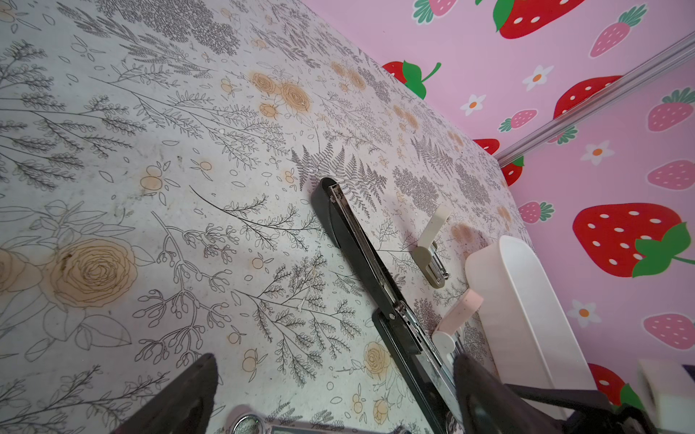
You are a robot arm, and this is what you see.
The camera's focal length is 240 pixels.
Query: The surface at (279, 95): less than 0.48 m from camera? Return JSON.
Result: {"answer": true}
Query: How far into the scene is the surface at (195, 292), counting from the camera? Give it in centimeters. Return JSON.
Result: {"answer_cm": 16.9}
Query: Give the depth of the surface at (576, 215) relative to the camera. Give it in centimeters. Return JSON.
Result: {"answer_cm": 66.1}
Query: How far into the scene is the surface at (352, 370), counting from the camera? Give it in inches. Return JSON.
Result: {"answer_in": 8.5}
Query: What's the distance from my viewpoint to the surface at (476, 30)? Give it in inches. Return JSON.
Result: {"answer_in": 20.4}
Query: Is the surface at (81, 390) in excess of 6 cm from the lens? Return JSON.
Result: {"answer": true}
